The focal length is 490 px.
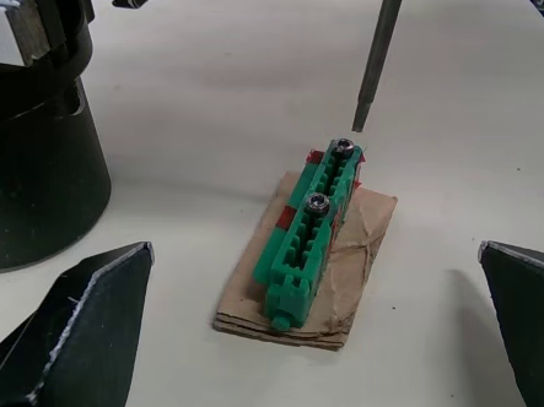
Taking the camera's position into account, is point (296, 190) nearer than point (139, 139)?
Yes

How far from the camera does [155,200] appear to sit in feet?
0.42

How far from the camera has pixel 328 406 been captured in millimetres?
86

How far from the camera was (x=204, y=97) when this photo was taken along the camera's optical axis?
0.16 metres

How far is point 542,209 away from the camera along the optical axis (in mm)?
125

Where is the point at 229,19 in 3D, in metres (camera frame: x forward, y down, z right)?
(0.211, -0.078, -0.019)

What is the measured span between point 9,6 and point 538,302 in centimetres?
9.1

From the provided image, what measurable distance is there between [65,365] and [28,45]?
4.6 cm

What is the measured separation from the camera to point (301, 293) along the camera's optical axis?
88mm

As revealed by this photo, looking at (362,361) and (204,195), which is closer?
(362,361)

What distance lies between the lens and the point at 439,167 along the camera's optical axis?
13.8 centimetres

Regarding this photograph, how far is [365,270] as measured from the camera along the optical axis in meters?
0.11

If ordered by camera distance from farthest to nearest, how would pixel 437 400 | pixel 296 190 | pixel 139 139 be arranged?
pixel 139 139 > pixel 296 190 > pixel 437 400

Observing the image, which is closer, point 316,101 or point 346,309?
point 346,309

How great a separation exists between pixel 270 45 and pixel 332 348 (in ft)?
0.44

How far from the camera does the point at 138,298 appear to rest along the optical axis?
9.3 centimetres

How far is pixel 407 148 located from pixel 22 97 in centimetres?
10.1

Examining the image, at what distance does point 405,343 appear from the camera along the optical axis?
0.10m

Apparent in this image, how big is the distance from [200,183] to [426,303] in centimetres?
6.6

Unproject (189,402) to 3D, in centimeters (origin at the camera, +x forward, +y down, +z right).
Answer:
(8.7, 3.6, -1.5)

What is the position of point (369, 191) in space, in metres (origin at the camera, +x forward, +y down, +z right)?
(0.126, -0.003, 0.025)

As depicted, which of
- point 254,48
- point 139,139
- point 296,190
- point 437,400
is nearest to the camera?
point 437,400

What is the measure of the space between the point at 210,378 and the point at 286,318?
0.02 meters
